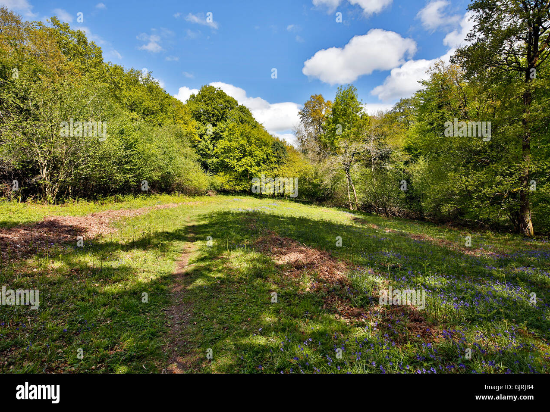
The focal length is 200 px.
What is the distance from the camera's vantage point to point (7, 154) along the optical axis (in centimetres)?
1288

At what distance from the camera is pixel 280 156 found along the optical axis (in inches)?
1829

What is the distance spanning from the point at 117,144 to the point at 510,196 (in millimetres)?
33148

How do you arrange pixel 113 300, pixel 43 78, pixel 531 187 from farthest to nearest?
pixel 43 78 → pixel 531 187 → pixel 113 300

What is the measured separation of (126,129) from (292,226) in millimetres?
21442

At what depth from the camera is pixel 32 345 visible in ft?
11.9

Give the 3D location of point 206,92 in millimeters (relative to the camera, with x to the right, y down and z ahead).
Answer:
(-14255, -23635, 42081)

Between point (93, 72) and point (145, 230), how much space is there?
3767 cm

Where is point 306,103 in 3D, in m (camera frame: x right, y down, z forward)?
(7.23, -23.82, 46.72)

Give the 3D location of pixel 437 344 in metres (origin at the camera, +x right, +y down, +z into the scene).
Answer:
(2.97, 2.55, 3.71)

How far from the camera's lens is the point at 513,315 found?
445 centimetres

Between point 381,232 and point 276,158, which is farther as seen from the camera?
point 276,158

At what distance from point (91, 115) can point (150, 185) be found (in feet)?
40.3

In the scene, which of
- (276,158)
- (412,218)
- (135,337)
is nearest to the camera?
(135,337)

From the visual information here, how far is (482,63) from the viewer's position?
1418 centimetres

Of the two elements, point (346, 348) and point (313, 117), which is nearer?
point (346, 348)

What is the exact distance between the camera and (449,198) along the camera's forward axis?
1775 centimetres

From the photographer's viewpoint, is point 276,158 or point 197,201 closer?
point 197,201

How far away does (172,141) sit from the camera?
30228 mm

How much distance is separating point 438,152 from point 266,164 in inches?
1158

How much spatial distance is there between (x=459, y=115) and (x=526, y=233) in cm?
1129

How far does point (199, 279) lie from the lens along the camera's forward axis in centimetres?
739

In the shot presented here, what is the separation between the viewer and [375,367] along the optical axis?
3386 millimetres
